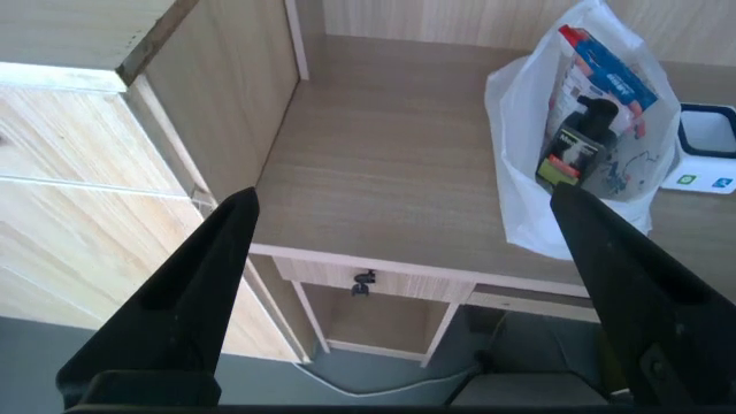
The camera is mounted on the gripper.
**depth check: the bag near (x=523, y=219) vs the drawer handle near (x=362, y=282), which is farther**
The drawer handle.

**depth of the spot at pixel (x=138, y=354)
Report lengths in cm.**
~7.3 cm.

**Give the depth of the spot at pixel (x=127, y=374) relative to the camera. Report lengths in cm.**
~6.6 cm.

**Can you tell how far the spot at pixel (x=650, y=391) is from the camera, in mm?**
~85 mm.

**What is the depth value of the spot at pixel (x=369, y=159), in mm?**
~547 mm.

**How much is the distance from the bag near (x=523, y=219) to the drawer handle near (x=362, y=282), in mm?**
~211 mm.

